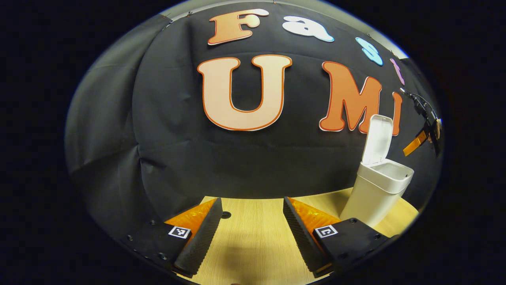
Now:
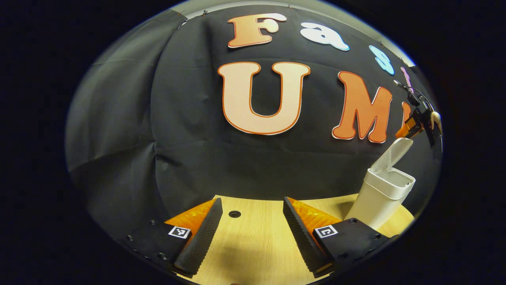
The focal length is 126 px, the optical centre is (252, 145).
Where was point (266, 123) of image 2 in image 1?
[248, 119]
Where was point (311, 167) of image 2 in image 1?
[300, 162]
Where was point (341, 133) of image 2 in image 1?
[329, 125]
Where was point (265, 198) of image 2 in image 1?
[255, 197]
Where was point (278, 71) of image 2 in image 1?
[258, 65]
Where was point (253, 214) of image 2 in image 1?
[244, 214]
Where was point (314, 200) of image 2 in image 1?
[307, 197]
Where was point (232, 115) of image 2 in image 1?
[213, 113]
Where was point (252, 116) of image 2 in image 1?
[234, 112]
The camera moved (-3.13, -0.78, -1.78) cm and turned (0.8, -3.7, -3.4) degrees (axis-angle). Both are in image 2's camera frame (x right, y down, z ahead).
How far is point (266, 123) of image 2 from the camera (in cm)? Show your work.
In image 1: (248, 119)
Lens distortion: small
Corrected for the turn = (248, 119) rotated by (-0.8, 3.7, 3.4) degrees = (258, 121)
Parallax in x = 258 − 266 = -8 px, too small to triangulate
Estimated depth ≈ 46.6 cm
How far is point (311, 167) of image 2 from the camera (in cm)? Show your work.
In image 1: (300, 162)
Lens distortion: too large to triangulate
Estimated depth ≈ 52.1 cm
